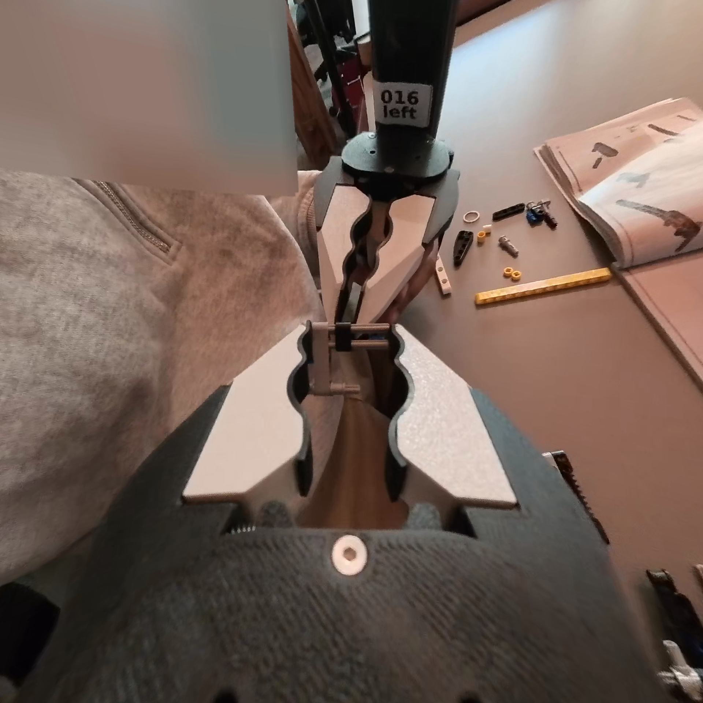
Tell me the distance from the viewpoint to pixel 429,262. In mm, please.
Around 238 millimeters
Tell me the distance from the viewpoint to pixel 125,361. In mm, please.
Around 181 millimeters
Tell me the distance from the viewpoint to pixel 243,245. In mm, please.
Around 245 millimeters
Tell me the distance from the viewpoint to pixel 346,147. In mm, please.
Around 205 millimeters
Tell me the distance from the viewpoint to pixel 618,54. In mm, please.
Around 352 millimeters
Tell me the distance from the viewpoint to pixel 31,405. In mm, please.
Around 141 millimeters
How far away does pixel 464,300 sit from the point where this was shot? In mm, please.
Around 284 millimeters
